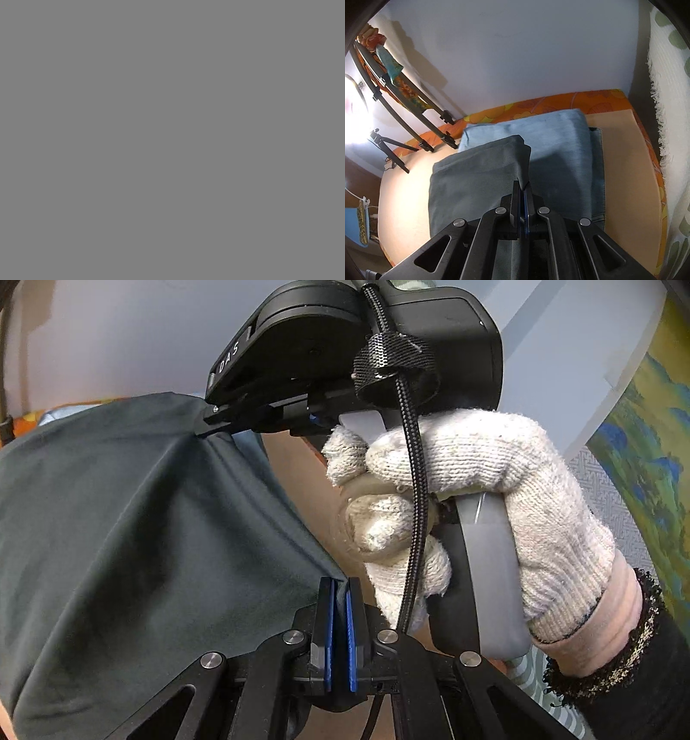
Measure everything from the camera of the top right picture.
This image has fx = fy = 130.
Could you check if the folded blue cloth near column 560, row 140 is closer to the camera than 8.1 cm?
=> no
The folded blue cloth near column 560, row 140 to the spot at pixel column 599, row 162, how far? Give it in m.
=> 0.062 m or so.
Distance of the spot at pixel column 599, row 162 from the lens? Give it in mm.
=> About 156 mm.
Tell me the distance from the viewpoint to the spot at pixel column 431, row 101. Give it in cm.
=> 28.4 cm, roughly.
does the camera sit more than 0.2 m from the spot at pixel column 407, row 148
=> yes
